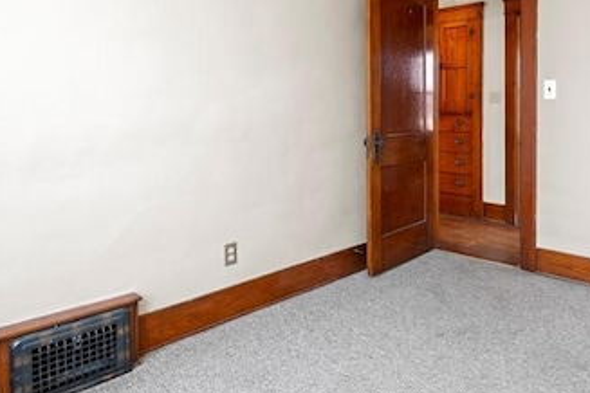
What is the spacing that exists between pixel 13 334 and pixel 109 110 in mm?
945

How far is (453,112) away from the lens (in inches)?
190

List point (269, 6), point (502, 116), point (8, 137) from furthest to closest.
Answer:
1. point (502, 116)
2. point (269, 6)
3. point (8, 137)

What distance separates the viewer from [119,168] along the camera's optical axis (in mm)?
2403

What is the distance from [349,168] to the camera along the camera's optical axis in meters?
3.36

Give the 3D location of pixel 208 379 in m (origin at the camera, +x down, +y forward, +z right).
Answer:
(0.76, 2.28, -0.33)

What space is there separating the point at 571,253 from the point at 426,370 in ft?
4.99

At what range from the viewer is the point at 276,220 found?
2.99 m

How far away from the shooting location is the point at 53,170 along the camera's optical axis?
88.4 inches

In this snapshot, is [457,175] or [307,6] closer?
[307,6]

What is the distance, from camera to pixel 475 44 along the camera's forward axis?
4499 mm

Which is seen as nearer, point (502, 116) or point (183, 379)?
point (183, 379)

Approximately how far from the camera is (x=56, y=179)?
2258 mm

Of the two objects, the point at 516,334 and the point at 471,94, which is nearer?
the point at 516,334

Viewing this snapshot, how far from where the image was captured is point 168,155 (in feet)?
8.30

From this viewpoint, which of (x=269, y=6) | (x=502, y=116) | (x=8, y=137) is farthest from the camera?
(x=502, y=116)

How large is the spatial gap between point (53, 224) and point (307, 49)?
1646 millimetres

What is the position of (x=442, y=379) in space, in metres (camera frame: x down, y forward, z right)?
(0.77, 2.05, 0.65)

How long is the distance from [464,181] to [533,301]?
233 cm

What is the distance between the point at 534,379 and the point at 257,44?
7.31 feet

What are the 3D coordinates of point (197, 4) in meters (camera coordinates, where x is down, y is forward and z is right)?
(-1.02, 2.50, -0.49)

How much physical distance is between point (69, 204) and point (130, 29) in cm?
83

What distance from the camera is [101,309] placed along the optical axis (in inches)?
93.0
